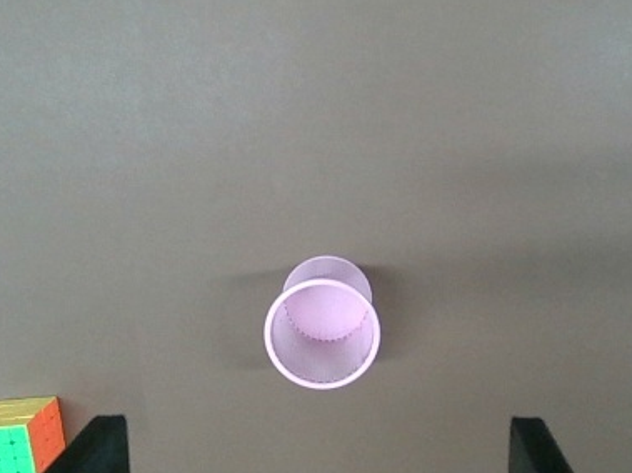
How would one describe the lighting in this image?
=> The lighting is soft and somewhat dim, casting faint, diffuse shadows on the surface.
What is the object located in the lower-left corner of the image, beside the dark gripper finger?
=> It is a partly visible puzzle cube with yellow, orange and green faces.
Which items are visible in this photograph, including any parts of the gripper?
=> A cup, a puzzle cube and two gripper fingertips.
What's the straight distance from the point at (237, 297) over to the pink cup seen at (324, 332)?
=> Roughly 0.087 metres in a straight line.
